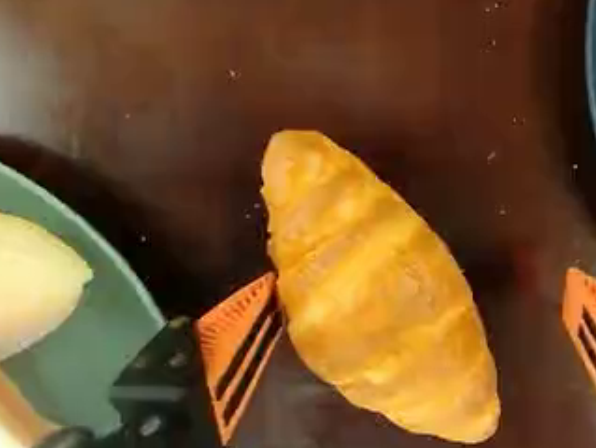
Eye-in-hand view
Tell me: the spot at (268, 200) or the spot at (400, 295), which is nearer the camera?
spot at (400, 295)
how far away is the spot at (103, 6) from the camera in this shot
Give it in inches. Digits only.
7.7
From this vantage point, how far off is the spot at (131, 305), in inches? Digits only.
7.6
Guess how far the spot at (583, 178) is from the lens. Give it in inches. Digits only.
6.7
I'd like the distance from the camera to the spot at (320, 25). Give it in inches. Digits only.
7.1
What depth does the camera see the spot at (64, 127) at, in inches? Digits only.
8.1
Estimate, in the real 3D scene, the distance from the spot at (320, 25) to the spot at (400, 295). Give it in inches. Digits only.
4.4
